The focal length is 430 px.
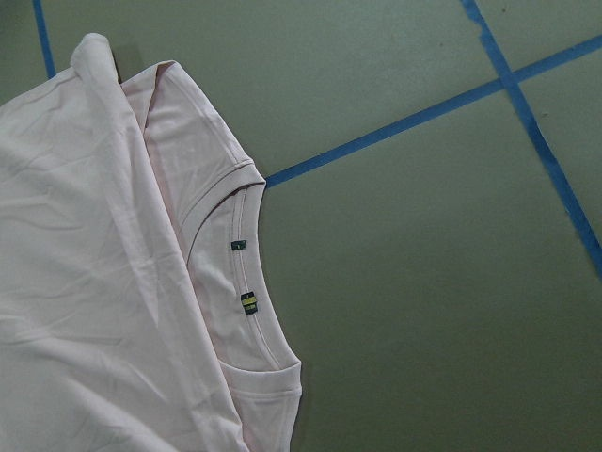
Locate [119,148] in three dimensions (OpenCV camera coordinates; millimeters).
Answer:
(-175, -73, 419)

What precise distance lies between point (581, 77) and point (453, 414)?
27.2 cm

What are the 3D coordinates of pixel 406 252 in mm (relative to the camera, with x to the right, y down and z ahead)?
(82, 22, 341)

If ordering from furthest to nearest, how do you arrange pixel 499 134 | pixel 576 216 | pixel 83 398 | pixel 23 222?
pixel 23 222
pixel 83 398
pixel 499 134
pixel 576 216

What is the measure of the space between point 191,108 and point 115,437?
0.298m

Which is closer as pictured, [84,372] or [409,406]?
[409,406]

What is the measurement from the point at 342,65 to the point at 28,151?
0.332m

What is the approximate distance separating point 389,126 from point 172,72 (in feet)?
0.715

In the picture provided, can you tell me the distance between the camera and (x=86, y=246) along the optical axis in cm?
41.2

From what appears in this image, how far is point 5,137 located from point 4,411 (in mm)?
276

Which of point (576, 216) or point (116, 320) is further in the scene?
point (116, 320)

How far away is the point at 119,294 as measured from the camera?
39.5cm

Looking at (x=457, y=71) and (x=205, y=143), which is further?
(x=205, y=143)

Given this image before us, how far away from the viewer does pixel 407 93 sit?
1.192 feet

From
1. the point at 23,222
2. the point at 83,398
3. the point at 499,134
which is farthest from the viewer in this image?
the point at 23,222

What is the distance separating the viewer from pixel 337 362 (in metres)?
0.339

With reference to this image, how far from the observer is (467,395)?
31.3cm

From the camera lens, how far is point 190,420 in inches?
14.09

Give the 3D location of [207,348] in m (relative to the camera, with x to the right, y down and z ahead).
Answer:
(-0.079, 0.103, 0.361)

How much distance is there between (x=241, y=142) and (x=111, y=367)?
230mm

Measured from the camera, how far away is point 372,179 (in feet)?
1.174

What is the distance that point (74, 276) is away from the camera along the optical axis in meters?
0.409

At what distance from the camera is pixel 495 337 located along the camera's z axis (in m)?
0.315
